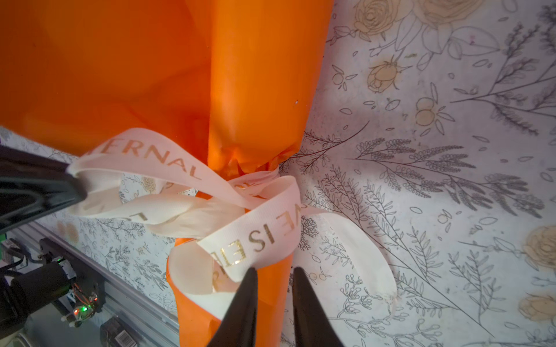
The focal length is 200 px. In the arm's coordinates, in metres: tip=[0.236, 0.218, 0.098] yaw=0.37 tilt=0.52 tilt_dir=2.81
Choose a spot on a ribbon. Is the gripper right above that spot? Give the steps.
Ribbon: at (242, 240)
Where the gripper would land: (310, 217)
Error right in the picture ≈ -0.013 m
Error up in the picture ≈ 0.020 m (measured in the arm's xy plane; from this camera angle, the point appears below the landing spot)
Picture right, in the arm's axes = (cos(yaw), sin(yaw)) = (cos(0.37), sin(0.37)) = (0.932, 0.362)
Picture up, in the arm's axes = (-sin(yaw), cos(yaw)) = (-0.362, 0.932)
Move = error right × picture right + error up × picture up = -0.013 × (0.932, 0.362) + 0.020 × (-0.362, 0.932) = (-0.019, 0.014) m
Target = tip + move = (0.236, 0.218) + (-0.019, 0.014) = (0.217, 0.232) m
Length of the move = √((-0.019)² + 0.014²) = 0.024 m
Lined up (within 0.02 m)? 0.024 ≥ 0.02, so no
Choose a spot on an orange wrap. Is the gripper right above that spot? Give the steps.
Orange wrap: at (213, 99)
Where the gripper would land: (310, 217)
Error right in the picture ≈ -0.040 m
Error up in the picture ≈ 0.084 m
Picture right, in the arm's axes = (cos(yaw), sin(yaw)) = (cos(0.37), sin(0.37)) = (0.932, 0.362)
Picture up, in the arm's axes = (-sin(yaw), cos(yaw)) = (-0.362, 0.932)
Move = error right × picture right + error up × picture up = -0.040 × (0.932, 0.362) + 0.084 × (-0.362, 0.932) = (-0.068, 0.064) m
Target = tip + move = (0.236, 0.218) + (-0.068, 0.064) = (0.168, 0.282) m
Length of the move = √((-0.068)² + 0.064²) = 0.093 m
Lined up (within 0.02 m)? 0.093 ≥ 0.02, so no
